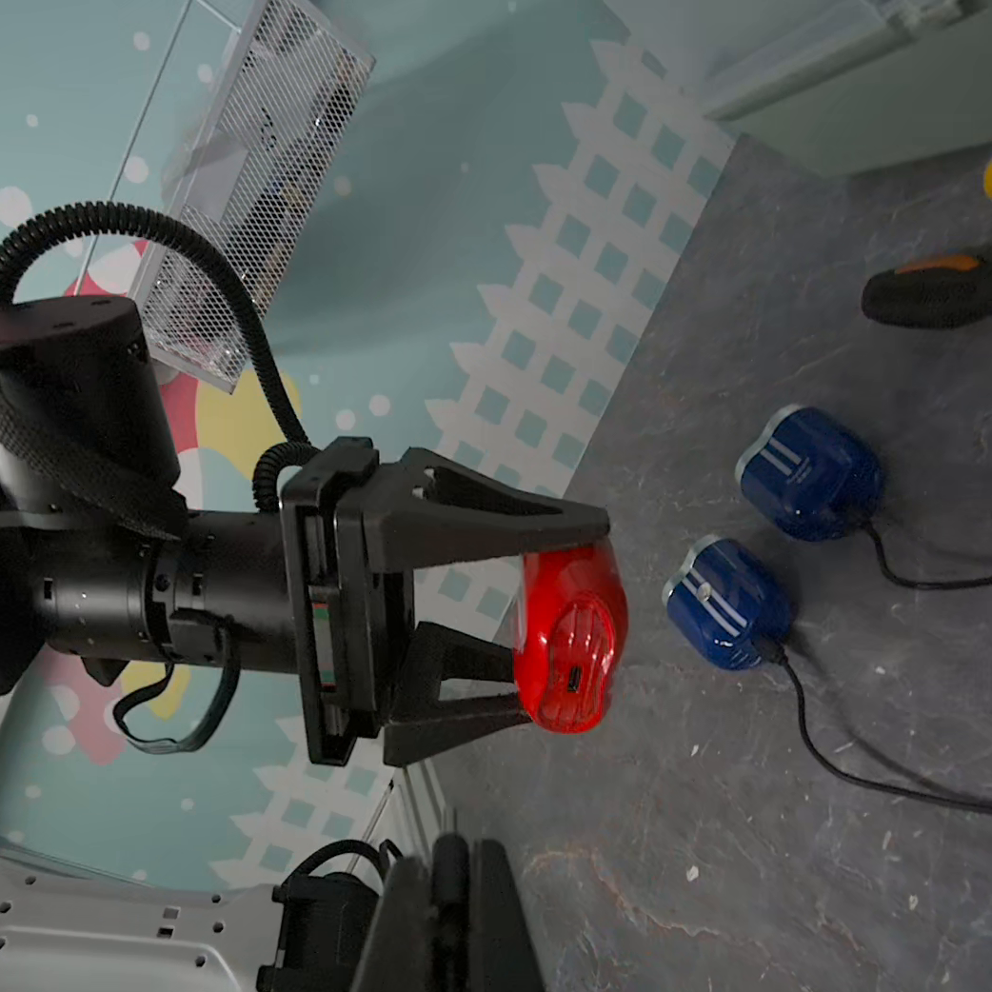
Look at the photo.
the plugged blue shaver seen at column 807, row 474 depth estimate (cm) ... 32.0
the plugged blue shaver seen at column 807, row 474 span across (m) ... 0.067
